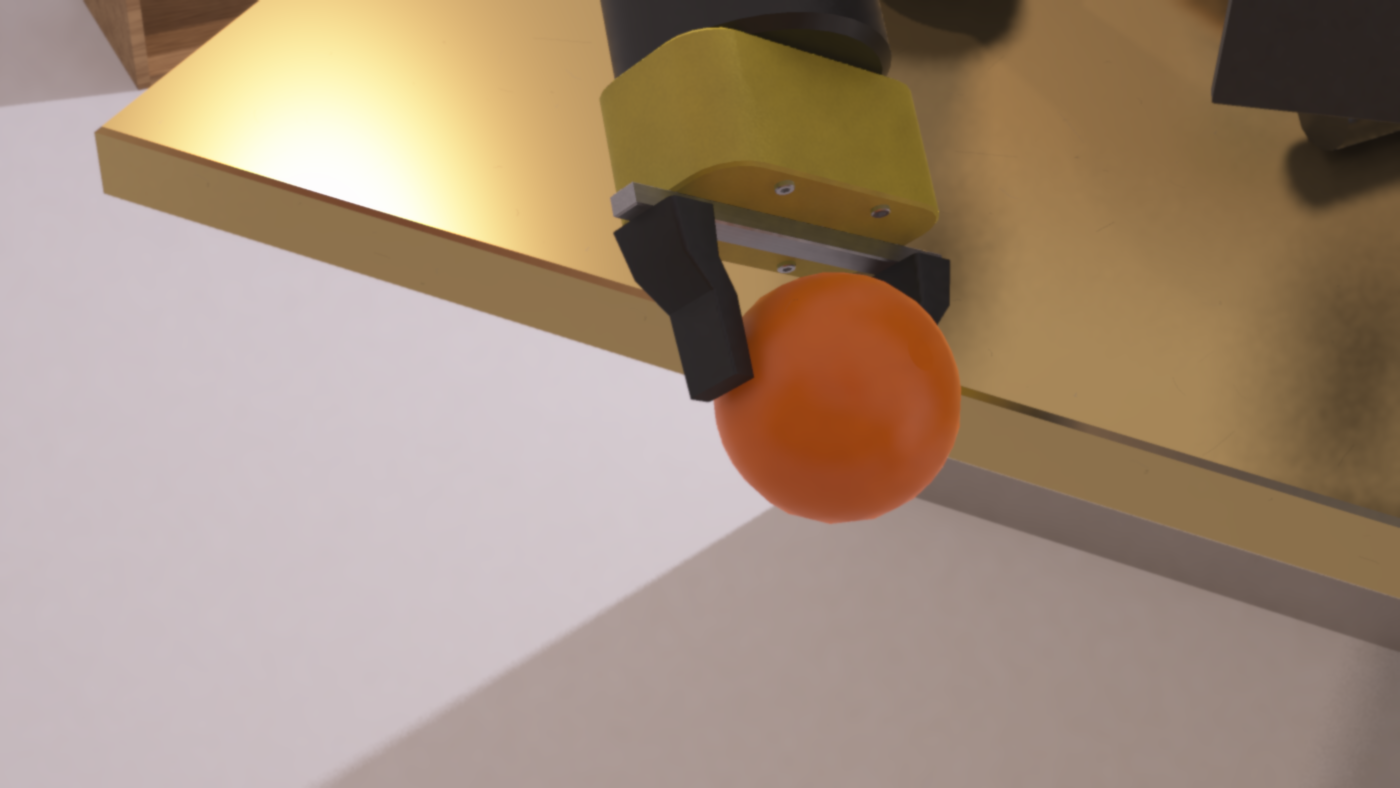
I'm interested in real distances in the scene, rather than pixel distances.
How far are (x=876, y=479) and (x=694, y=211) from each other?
0.075m

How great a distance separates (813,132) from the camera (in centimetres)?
56.0

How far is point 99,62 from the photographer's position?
8.154 feet

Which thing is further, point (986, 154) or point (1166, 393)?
point (986, 154)

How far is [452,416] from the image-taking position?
204.2cm

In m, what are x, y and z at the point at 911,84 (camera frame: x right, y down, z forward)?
(0.078, -0.115, 0.854)

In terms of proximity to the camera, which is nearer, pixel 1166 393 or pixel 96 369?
pixel 1166 393

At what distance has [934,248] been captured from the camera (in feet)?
2.534

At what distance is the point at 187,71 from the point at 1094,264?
0.337 meters

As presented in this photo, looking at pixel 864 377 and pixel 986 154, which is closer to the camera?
pixel 864 377

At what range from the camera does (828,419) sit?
1.728ft

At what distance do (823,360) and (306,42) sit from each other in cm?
39.8

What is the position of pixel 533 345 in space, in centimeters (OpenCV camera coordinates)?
(-15.4, -4.5, 212.5)

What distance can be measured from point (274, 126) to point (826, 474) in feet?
1.167

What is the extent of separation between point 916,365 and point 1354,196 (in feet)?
1.083

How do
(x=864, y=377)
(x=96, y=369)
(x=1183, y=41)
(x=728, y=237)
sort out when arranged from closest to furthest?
(x=864, y=377), (x=728, y=237), (x=1183, y=41), (x=96, y=369)

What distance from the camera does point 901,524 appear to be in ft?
6.400

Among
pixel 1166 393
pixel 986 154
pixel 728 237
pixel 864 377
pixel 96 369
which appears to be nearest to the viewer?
pixel 864 377

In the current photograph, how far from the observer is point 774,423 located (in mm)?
531

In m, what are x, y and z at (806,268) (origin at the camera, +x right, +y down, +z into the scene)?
(0.028, -0.033, 0.604)

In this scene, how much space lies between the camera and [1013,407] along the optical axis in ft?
2.329

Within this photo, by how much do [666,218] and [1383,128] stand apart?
1.268 feet

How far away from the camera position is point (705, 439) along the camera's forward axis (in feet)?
6.656
